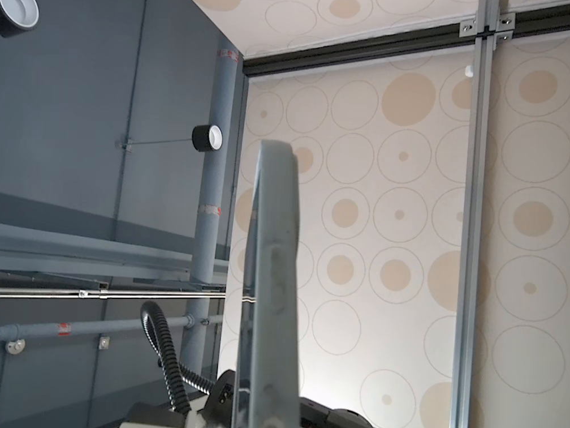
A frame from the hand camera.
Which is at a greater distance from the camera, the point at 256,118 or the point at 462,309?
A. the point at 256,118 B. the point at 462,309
A
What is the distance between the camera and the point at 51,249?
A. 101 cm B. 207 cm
B
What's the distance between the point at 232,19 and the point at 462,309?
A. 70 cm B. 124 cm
A
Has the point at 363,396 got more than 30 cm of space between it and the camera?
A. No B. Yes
B
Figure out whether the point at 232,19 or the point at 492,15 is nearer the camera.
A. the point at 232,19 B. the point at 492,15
B
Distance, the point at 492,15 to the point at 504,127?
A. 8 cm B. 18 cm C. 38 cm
B
